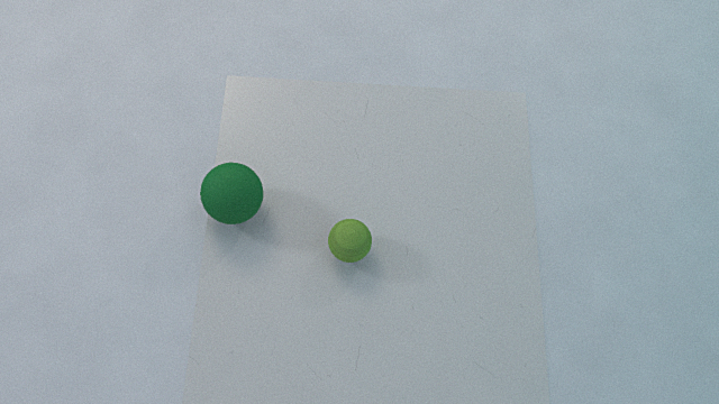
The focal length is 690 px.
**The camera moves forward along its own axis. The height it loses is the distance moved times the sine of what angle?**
About 65 deg.

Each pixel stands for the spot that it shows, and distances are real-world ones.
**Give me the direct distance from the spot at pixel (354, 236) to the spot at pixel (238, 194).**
About 4.2 in.

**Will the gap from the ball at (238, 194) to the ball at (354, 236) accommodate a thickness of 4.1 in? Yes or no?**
No.

